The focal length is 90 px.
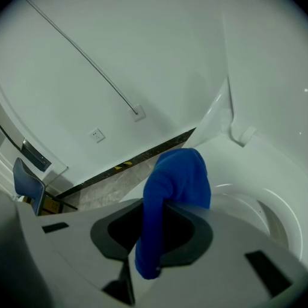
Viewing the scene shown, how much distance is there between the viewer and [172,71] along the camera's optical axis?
43.5cm

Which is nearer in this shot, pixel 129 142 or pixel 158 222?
pixel 158 222

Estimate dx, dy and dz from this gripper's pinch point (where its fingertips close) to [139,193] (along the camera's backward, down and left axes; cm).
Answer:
(-5.0, 2.0, 1.9)

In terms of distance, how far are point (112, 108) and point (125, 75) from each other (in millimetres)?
216

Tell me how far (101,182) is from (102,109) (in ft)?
2.41

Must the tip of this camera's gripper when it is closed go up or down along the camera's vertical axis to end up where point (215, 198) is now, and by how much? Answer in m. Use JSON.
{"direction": "down", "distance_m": 0.056}

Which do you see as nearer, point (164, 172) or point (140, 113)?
point (164, 172)

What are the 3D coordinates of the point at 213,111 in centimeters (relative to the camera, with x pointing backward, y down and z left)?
(-15.5, -8.6, -12.2)

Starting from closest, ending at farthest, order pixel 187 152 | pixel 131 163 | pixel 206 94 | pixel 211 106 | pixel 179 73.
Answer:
pixel 187 152 → pixel 211 106 → pixel 179 73 → pixel 206 94 → pixel 131 163

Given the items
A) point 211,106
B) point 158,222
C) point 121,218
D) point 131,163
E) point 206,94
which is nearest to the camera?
point 121,218

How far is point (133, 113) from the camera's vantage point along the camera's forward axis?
569mm

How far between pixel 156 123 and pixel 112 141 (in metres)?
0.36

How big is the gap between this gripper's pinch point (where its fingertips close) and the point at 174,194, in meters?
0.03

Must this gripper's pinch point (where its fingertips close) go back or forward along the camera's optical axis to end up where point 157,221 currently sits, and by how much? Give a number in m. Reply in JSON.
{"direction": "back", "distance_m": 0.022}

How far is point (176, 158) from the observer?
10.7cm

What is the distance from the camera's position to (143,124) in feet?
2.07

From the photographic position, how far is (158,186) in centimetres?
9.4

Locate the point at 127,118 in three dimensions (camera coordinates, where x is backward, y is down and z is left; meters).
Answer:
(-0.583, -0.241, 0.179)

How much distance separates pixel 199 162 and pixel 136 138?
0.63 meters

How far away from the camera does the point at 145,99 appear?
20.75 inches

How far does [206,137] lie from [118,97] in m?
0.55

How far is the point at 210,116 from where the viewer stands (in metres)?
0.16

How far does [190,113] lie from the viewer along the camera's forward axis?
637mm

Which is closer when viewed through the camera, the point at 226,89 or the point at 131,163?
the point at 226,89

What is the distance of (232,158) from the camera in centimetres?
11.7

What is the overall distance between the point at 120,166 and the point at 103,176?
24.7 cm

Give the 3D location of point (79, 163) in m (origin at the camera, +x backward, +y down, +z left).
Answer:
(-0.708, 0.088, 0.707)
